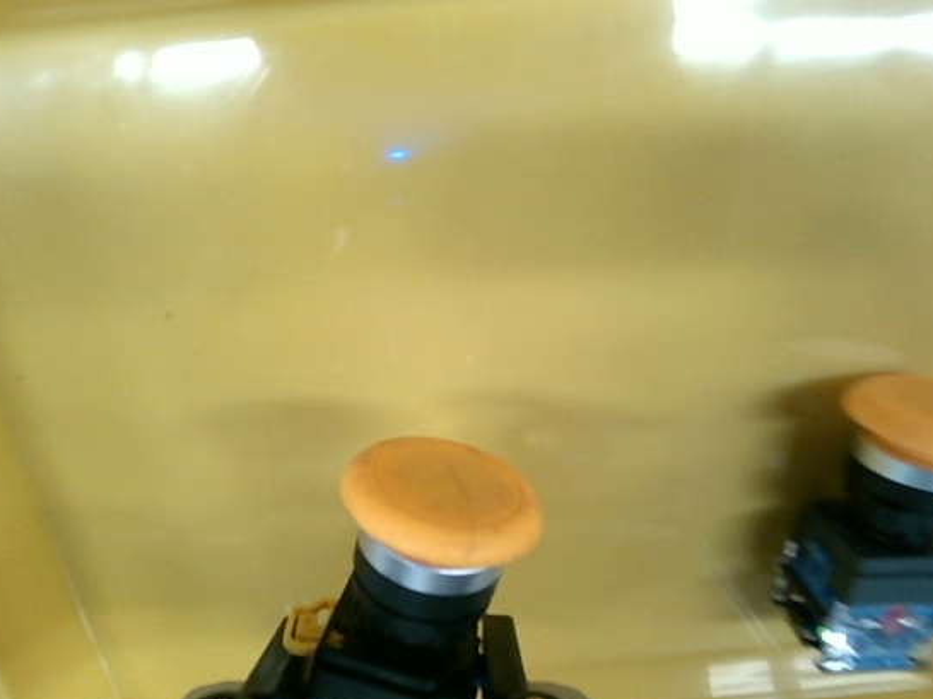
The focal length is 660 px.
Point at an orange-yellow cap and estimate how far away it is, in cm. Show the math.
Pixel: (448, 505)
Opposite edges: (344, 479), (540, 528)
Size in the image = sqrt((540 - 344)^2 + (528 - 479)^2) = 202 px
Physical size: about 3.7 cm
Depth = focal length * physical size / size in the image = 660 * 3.7 / 202 = 12.1 cm
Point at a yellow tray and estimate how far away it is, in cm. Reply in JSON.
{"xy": [217, 248], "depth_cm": 16.2}
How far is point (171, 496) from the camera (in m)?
0.189
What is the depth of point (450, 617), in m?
0.123
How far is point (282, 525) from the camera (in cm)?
19.5
